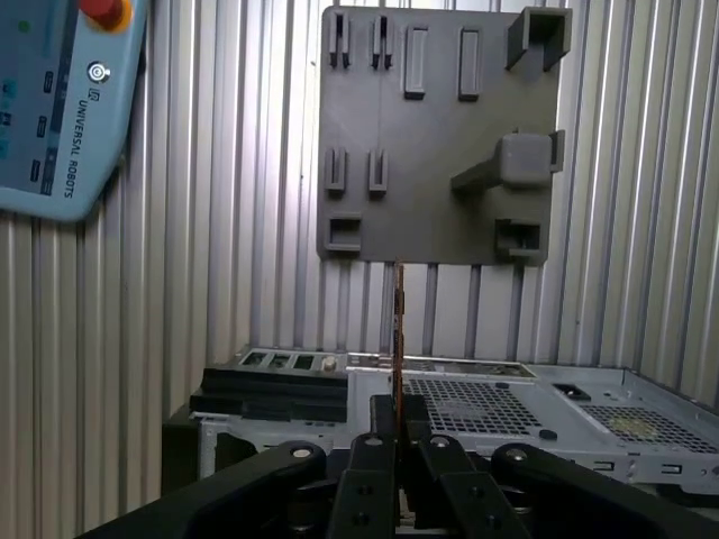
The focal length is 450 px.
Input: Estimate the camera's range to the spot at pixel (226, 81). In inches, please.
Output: 15.1
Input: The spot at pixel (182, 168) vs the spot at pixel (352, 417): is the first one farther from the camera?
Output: Yes
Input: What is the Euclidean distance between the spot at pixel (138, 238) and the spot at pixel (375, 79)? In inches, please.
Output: 9.8
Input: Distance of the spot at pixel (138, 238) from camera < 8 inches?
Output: No
